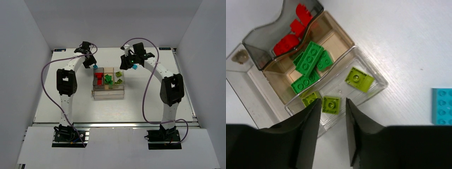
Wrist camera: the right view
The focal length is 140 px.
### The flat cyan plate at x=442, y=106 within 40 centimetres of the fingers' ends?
yes

